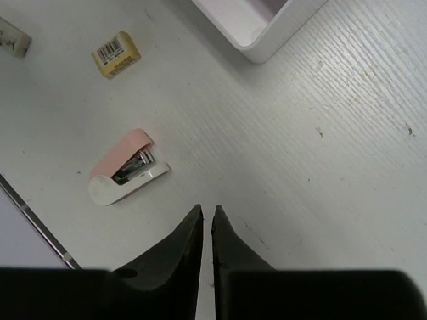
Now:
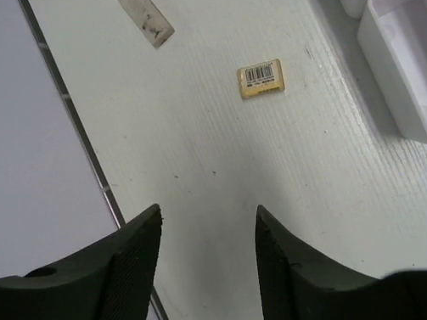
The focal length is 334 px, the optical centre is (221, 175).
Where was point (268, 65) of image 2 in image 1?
[114, 39]
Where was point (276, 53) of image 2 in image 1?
[121, 27]
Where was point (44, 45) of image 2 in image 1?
out of view
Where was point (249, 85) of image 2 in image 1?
[105, 63]
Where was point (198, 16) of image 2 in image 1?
[46, 18]
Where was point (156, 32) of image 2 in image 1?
[12, 44]
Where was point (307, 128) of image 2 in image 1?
[173, 85]
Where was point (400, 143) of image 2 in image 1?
[255, 69]
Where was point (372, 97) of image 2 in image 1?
[216, 36]
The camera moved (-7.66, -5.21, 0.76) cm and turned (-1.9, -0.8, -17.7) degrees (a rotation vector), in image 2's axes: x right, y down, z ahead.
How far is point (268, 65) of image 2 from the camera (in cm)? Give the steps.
Match in image 1: (114, 39)
Lens distortion: small
Corrected for the turn = (114, 39) rotated by (1.9, 0.8, 17.7) degrees = (166, 1)
Shift in x = 166 - 268 = -102 px
Pixels from centre = 166 - 221 = -55 px
Depth = (focal length * move right - pixels from centre * move ahead) / shift = (334 * (-7.66) - (-55) * 0.76) / (-102) = (-2558.44 - (-41.8)) / (-102) = -2516.64 / (-102) = 24.7 cm
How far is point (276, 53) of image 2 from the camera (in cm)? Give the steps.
Match in image 1: (121, 27)
Lens distortion: small
Corrected for the turn = (121, 27) rotated by (1.9, 0.8, 17.7) degrees = (176, -9)
Shift in x = 176 - 276 = -100 px
Pixels from centre = 176 - 221 = -45 px
Depth = (focal length * move right - pixels from centre * move ahead) / shift = (334 * (-7.66) - (-45) * 0.76) / (-100) = (-2558.44 - (-34.2)) / (-100) = -2524.24 / (-100) = 25.2 cm
